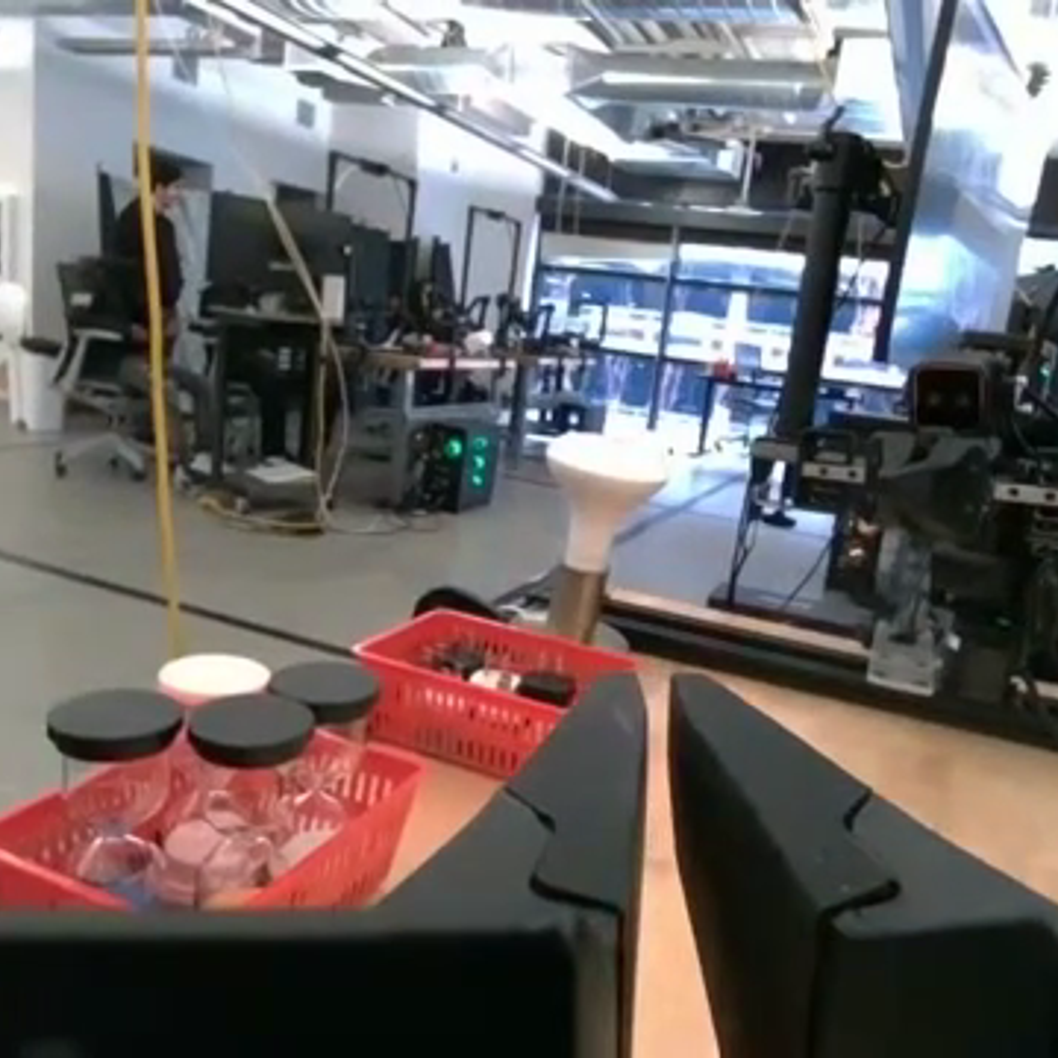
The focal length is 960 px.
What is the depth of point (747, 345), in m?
5.03
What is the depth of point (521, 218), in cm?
546.2
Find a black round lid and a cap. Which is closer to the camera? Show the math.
Black round lid: at (107, 724), depth ≈ 33.8 cm
Cap: at (330, 686), depth ≈ 40.6 cm
Comparison: 33.8 < 40.6
Closer to the camera: black round lid
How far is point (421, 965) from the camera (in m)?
0.04
